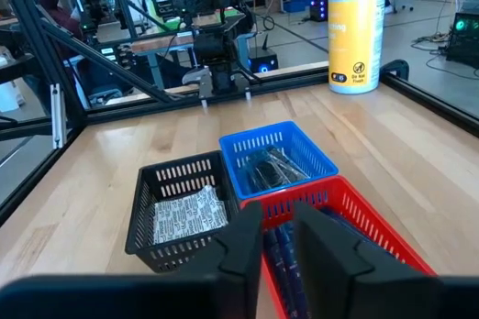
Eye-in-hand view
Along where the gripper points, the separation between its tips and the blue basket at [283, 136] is 33.5 cm.
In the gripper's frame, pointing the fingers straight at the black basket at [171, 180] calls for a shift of 12.1 cm to the left and 10.7 cm down.
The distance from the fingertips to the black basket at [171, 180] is 32.0 cm.
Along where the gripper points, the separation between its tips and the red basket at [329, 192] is 19.2 cm.
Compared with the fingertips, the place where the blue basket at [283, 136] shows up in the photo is higher.
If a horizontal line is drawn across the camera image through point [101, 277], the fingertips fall above it.
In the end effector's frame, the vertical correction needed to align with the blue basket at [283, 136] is 6.1 cm down.
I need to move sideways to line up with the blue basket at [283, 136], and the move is 3.5 cm to the right.
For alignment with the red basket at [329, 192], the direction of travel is right.
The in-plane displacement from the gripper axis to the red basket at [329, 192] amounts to 7.3 cm to the right and 8.3 cm down.
